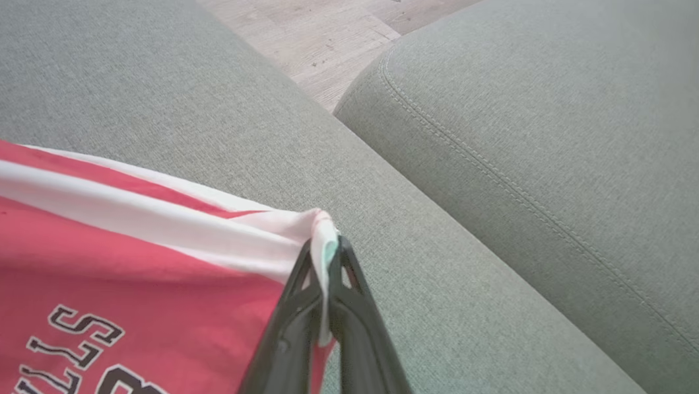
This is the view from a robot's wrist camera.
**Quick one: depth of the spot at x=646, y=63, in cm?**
Approx. 42.1 centimeters.

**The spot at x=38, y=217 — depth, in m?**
Approx. 0.128 meters.

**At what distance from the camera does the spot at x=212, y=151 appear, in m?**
Approx. 0.201 meters.

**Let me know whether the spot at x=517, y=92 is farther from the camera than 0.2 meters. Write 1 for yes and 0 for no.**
1

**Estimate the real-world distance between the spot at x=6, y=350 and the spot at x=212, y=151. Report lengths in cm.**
Approx. 13.8 centimeters.

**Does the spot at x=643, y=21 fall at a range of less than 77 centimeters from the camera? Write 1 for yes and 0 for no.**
1

